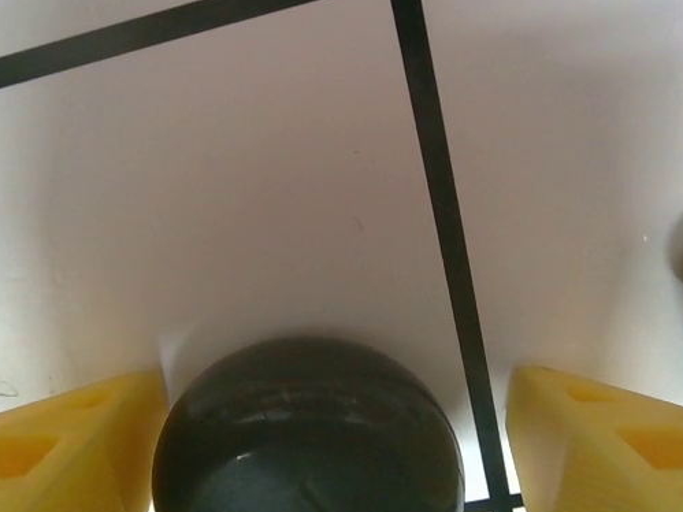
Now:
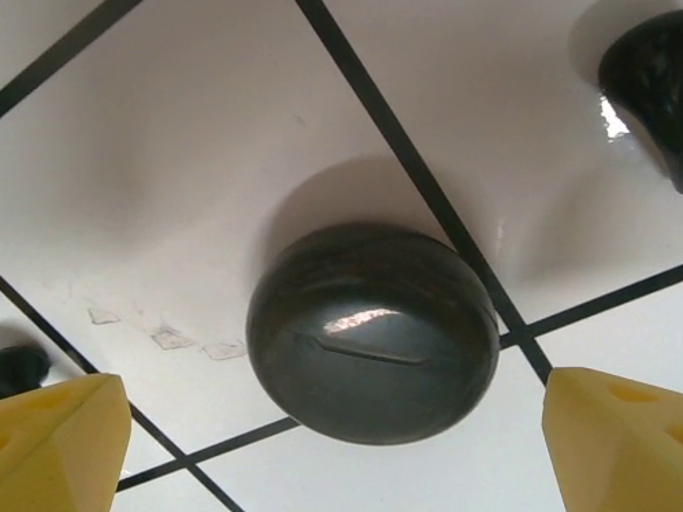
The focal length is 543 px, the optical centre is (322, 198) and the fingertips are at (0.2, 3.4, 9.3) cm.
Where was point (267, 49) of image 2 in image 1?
[353, 138]
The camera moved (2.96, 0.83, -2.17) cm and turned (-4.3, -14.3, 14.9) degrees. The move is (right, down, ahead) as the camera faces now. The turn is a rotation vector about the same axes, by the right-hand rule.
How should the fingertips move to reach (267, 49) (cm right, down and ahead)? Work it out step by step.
In image 1: (353, 138)
Lens distortion: small
Without the rotation = (353, 138) rotated by (4.3, 14.3, -14.9) degrees = (470, 69)
Shift in x = 470 - 267 = 203 px
Pixels from centre = 470 - 322 = 148 px
Depth = (focal length * move right - pixels from centre * move ahead) / shift = (543 * 2.96 - 148 * (-2.17)) / 203 = (1607.28 - (-321.16)) / 203 = 1928.44 / 203 = 9.5 cm
Right of the camera = (x - centre x) * depth / focal length = (267 - 322) * 9.5 / 543 = -1.0 cm
Down from the camera = (y - centre y) * depth / focal length = (49 - 198) * 9.5 / 543 = -2.6 cm
From the fingertips = (right, down, depth) - fingertips = (-1.0, -2.6, 9.5) - (0.2, 3.4, 9.3) = (-1.2, -6.0, 0.2) cm
Between the fingers? no
